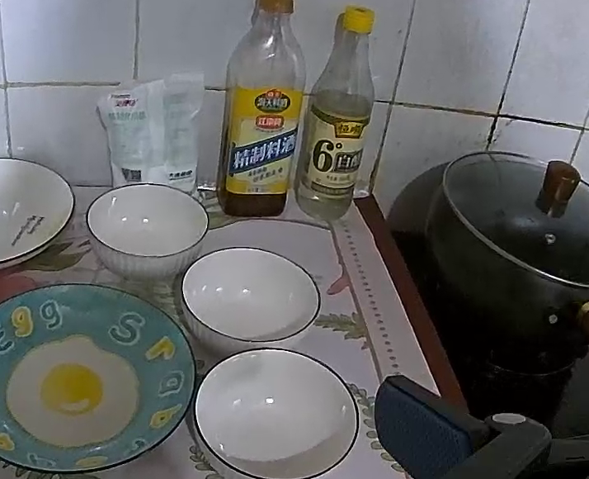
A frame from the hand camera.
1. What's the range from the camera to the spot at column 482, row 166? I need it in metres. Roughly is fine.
0.70 metres
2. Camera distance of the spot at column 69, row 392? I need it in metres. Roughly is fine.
0.47 metres
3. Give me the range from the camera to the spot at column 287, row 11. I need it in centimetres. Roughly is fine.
60 centimetres
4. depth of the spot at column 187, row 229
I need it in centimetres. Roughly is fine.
61 centimetres
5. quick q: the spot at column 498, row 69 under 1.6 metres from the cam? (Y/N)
Y
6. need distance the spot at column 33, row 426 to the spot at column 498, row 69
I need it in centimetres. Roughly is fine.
66 centimetres
